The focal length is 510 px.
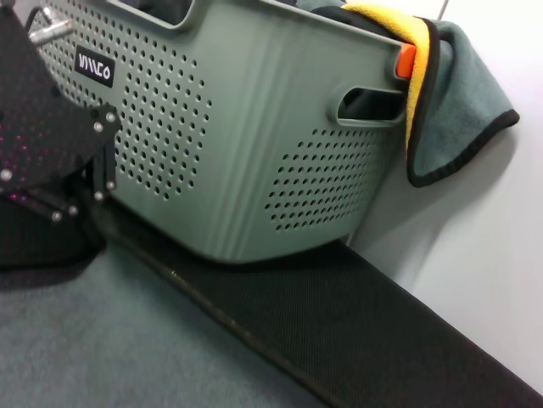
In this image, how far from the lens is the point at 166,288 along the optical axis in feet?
1.139

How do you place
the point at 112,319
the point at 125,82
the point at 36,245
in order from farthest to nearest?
the point at 125,82, the point at 36,245, the point at 112,319

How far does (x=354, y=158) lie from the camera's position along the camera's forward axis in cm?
42.6

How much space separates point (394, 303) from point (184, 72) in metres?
0.246

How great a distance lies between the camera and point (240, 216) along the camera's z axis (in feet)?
1.213

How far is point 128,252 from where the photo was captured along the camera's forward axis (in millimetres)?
372

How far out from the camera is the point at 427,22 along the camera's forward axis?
1.336 feet

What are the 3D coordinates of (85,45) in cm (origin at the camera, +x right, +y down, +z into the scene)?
(-15.5, -13.0, 42.0)

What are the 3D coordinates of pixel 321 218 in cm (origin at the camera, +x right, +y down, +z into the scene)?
(3.8, 1.1, 44.1)

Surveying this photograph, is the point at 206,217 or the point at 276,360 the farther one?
the point at 206,217

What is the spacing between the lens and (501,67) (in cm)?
43.8

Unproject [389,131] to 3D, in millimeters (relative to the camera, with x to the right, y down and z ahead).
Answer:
(98, -66, 450)

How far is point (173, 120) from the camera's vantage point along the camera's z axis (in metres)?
0.370

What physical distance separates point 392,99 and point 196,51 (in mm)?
161

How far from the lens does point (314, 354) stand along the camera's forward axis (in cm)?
33.2

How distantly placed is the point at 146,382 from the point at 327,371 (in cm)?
11.2

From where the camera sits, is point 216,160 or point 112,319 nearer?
point 112,319

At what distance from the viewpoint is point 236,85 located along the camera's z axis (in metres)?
0.334

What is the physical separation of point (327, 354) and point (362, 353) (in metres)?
0.028

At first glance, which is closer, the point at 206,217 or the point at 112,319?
the point at 112,319

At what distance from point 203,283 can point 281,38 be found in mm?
174

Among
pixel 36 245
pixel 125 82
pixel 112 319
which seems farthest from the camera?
pixel 125 82

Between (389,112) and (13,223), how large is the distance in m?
0.298
